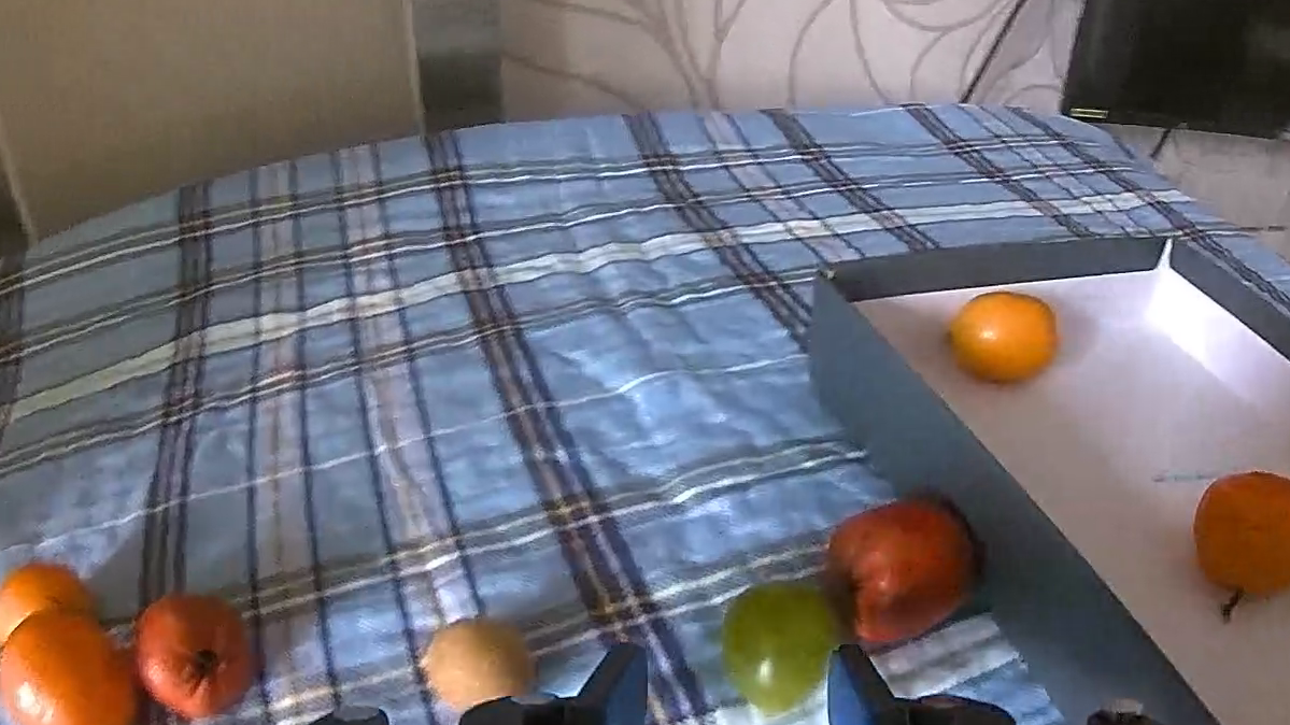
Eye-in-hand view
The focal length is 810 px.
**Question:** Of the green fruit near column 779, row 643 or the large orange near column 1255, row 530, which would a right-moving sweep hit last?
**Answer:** the large orange

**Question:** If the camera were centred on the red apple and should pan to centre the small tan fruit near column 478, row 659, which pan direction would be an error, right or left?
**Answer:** right

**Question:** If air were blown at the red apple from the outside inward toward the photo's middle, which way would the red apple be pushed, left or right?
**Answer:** left

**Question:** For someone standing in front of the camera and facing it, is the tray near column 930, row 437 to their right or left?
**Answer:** left

